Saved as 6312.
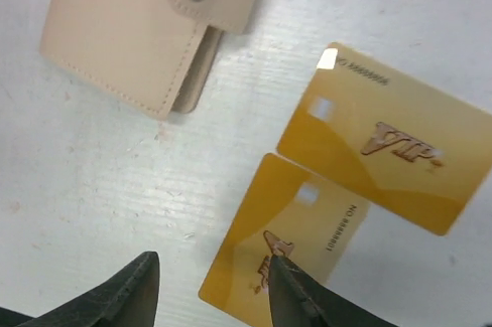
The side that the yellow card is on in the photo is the right.
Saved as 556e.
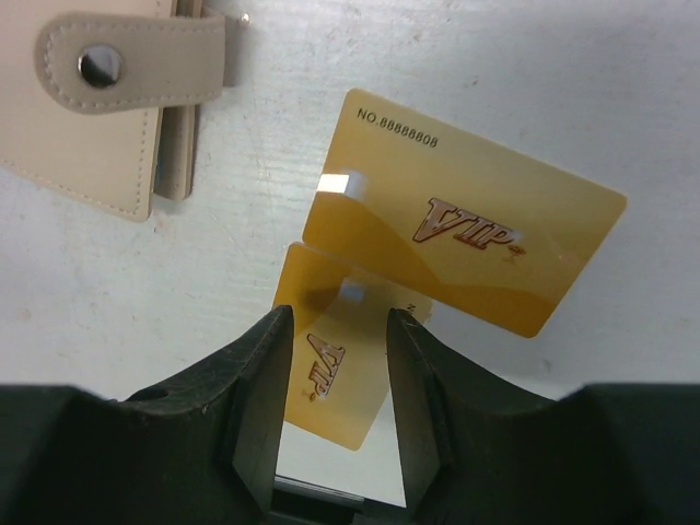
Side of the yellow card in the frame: right.
